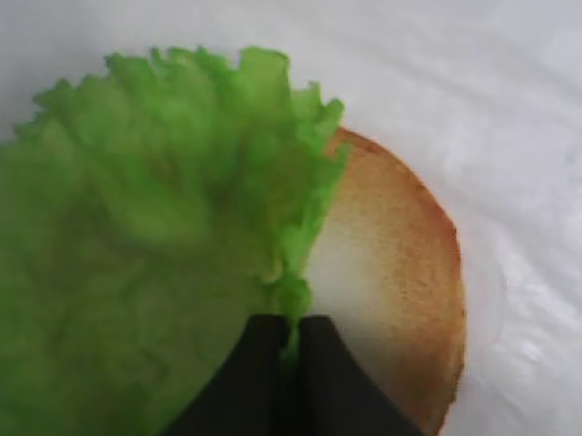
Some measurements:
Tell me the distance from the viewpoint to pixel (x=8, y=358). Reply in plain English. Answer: 14.1 cm.
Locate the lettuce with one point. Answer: (x=119, y=278)
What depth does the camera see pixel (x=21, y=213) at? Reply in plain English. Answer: Roughly 14.4 cm.
